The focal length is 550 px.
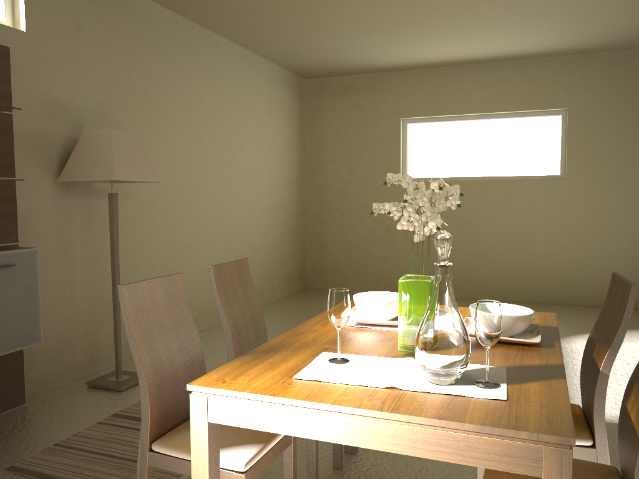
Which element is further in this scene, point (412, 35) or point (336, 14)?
point (412, 35)

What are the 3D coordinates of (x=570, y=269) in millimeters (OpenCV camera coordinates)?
(3051, 368, 6722)

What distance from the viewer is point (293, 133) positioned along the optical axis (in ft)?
24.5

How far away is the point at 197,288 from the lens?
5.42 metres

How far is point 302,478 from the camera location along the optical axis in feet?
8.55

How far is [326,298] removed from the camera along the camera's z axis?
7.31m

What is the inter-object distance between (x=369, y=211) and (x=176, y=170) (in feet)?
10.6

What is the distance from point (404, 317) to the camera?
6.15 feet

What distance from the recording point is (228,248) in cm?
595

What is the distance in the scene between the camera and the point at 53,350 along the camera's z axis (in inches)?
150

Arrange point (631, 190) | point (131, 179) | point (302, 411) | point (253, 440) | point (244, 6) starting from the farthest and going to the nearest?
point (631, 190) > point (244, 6) > point (131, 179) > point (253, 440) > point (302, 411)

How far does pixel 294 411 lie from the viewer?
145cm

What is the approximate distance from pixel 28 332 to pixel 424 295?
2.44 m

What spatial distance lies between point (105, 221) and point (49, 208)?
52cm

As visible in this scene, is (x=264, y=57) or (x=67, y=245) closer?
(x=67, y=245)

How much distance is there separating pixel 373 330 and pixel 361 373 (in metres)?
0.56

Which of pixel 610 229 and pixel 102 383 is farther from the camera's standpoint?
pixel 610 229

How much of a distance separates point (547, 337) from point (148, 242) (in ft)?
11.6

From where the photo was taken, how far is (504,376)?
5.28 feet

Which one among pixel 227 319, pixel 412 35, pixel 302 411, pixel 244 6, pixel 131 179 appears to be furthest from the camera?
pixel 412 35

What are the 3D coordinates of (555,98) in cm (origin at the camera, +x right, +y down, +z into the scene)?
(284, -169, 665)

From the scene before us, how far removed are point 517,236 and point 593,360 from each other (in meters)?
5.12

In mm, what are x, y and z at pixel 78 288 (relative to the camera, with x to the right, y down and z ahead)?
(-1746, 356, 4017)
